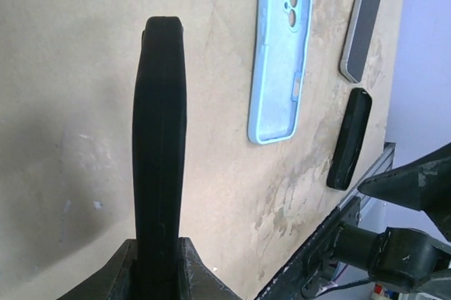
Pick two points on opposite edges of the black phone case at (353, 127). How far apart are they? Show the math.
True size ~ 15.4 cm
Endpoints: (337, 189), (364, 89)
Size in the image = sqrt((364 - 337)**2 + (189 - 89)**2) = 104 px
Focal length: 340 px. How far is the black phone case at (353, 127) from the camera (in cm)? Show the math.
Distance = focal length * true size / size in the image = 340 * 15.4 / 104 = 50.3 cm
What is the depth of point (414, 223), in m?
0.74
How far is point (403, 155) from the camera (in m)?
0.70
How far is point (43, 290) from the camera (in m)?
0.21
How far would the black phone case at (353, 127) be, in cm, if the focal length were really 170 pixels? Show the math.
Distance = focal length * true size / size in the image = 170 * 15.4 / 104 = 25.2 cm
